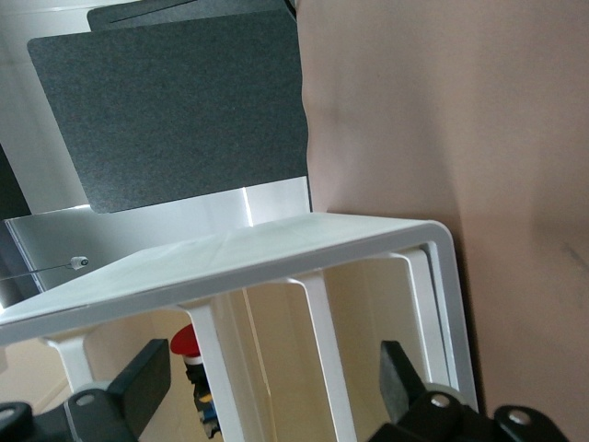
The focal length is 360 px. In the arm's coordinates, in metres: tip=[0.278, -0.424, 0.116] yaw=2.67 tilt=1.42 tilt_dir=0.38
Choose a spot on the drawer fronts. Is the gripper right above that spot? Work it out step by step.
Drawer fronts: at (369, 321)
Where the gripper would land: (511, 298)
Error right in the picture ≈ -0.036 m
Error up in the picture ≈ -0.084 m
Picture right, in the arm's axes = (cos(yaw), sin(yaw)) = (cos(2.67), sin(2.67)) = (-0.891, 0.454)
Picture up, in the arm's axes = (-sin(yaw), cos(yaw)) = (-0.454, -0.891)
Move = error right × picture right + error up × picture up = -0.036 × (-0.891, 0.454) + (-0.084) × (-0.454, -0.891) = (0.070, 0.059) m
Target = tip + move = (0.278, -0.424) + (0.070, 0.059) = (0.348, -0.365) m
Distance to move = √(0.070² + 0.059²) = 0.092 m
Lined up (within 0.02 m)? 0.092 ≥ 0.02, so no
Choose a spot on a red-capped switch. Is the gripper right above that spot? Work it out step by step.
Red-capped switch: at (186, 343)
Where the gripper would land: (511, 298)
Error right in the picture ≈ -0.047 m
Error up in the picture ≈ -0.072 m
Picture right, in the arm's axes = (cos(yaw), sin(yaw)) = (cos(2.67), sin(2.67)) = (-0.891, 0.454)
Picture up, in the arm's axes = (-sin(yaw), cos(yaw)) = (-0.454, -0.891)
Move = error right × picture right + error up × picture up = -0.047 × (-0.891, 0.454) + (-0.072) × (-0.454, -0.891) = (0.075, 0.043) m
Target = tip + move = (0.278, -0.424) + (0.075, 0.043) = (0.353, -0.381) m
Distance to move = √(0.075² + 0.043²) = 0.086 m
Lined up (within 0.02 m)? 0.086 ≥ 0.02, so no
